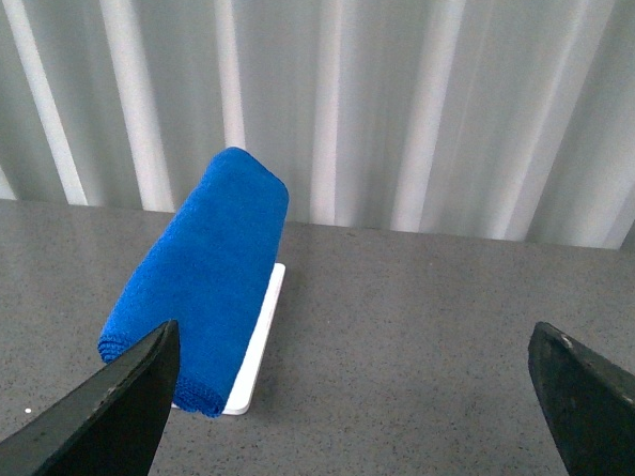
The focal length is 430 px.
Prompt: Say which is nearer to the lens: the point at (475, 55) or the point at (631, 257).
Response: the point at (475, 55)

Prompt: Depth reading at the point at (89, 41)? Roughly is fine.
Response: 63 cm

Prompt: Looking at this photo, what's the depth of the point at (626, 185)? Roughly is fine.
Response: 66 cm

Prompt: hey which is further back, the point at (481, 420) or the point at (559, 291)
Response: the point at (559, 291)

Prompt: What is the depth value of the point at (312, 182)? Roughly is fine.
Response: 72 cm

